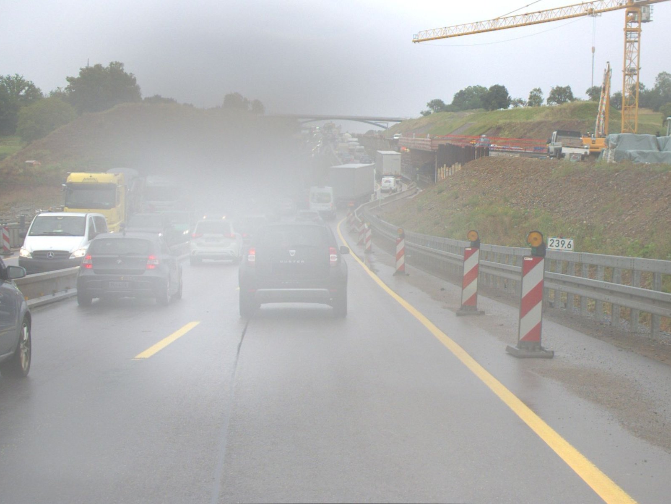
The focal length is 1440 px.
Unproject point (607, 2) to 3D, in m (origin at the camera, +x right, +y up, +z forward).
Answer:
(3.20, 2.90, 16.85)

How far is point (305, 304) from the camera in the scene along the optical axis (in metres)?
23.2

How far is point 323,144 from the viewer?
75.6ft

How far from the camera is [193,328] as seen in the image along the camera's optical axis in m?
21.1

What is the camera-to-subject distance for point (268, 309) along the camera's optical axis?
2300 centimetres

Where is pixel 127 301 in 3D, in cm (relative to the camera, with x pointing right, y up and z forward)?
(-379, -89, 2620)

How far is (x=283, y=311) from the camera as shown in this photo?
23.1 m

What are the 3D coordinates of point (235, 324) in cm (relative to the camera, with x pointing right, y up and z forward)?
(-158, -114, 2281)

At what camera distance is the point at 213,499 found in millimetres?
8133

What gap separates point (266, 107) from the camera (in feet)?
75.4

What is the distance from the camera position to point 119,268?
85.8ft

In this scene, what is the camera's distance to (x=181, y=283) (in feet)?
86.9
